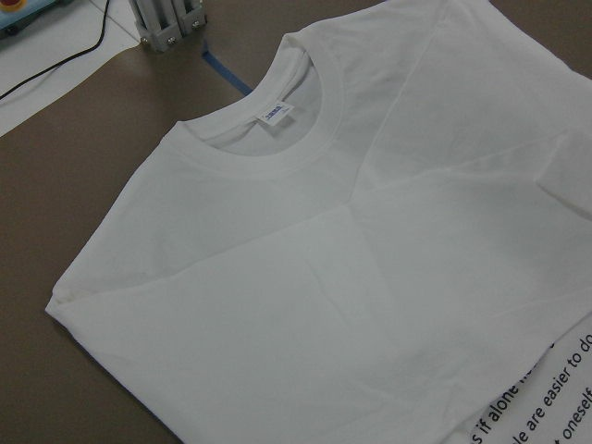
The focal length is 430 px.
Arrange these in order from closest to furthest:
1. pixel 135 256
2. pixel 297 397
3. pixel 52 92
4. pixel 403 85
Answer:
pixel 297 397 → pixel 135 256 → pixel 403 85 → pixel 52 92

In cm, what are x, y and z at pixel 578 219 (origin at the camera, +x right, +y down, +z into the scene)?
(23.9, -0.4, 36.3)

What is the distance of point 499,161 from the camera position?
391mm

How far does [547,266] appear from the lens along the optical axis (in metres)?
0.346

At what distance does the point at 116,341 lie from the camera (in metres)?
0.325

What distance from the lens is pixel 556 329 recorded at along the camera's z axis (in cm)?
32.5

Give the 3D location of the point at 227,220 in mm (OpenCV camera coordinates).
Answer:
(-59, -3, 367)

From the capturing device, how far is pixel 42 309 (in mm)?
337

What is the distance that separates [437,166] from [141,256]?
27.0 centimetres

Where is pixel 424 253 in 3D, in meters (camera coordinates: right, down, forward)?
(0.105, 0.024, 0.354)

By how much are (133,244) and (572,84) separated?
17.52 inches

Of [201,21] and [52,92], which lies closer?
[201,21]

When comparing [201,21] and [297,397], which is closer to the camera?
[297,397]

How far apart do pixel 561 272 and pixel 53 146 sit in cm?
45.5

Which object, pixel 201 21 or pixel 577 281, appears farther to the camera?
pixel 201 21

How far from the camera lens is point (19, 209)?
0.373 meters

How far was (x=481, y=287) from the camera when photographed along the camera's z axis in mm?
340

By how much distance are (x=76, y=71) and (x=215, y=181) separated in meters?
0.336

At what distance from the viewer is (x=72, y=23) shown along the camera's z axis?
23.96 inches

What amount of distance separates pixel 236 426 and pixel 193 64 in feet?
1.122

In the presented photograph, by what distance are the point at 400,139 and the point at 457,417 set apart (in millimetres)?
238

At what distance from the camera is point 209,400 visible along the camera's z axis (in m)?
0.308

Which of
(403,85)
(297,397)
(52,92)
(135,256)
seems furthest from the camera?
(52,92)
